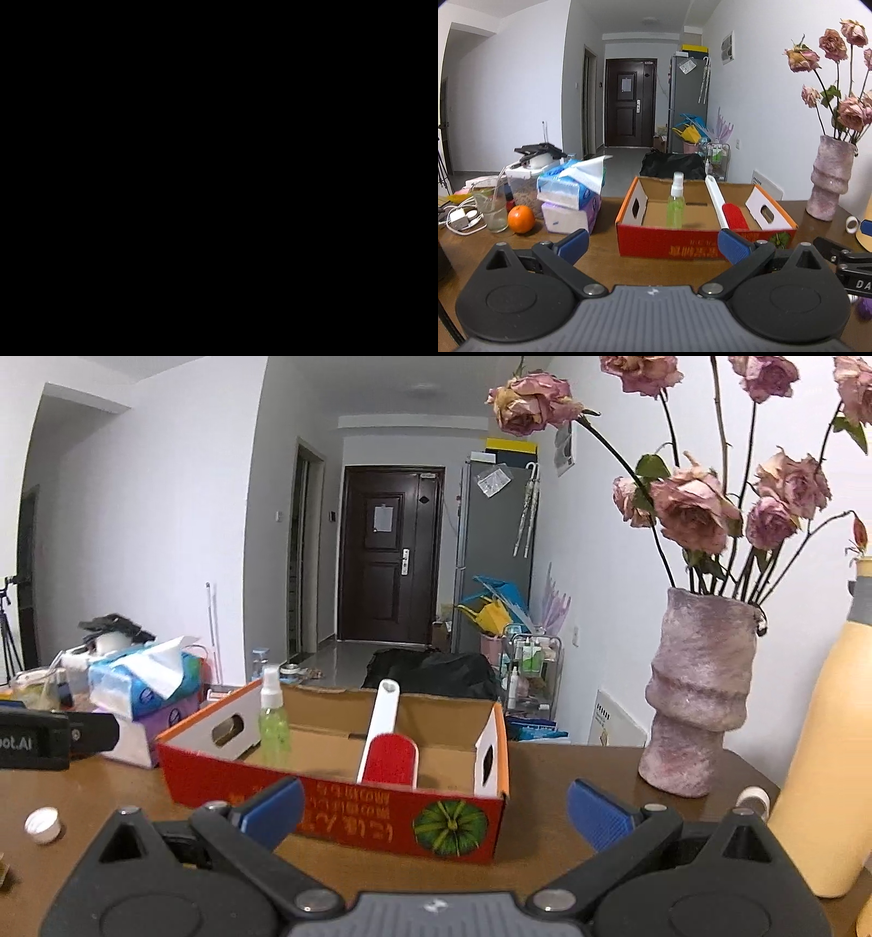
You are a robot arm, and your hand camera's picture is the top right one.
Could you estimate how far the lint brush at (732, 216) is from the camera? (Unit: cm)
The depth is 38.7 centimeters.

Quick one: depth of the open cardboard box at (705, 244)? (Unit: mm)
Looks like 315 millimeters.

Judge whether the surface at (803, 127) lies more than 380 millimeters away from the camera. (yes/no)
Yes.

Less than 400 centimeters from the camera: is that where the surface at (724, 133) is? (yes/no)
Yes.

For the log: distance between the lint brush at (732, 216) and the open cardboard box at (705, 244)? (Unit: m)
About 0.108 meters, straight-line.

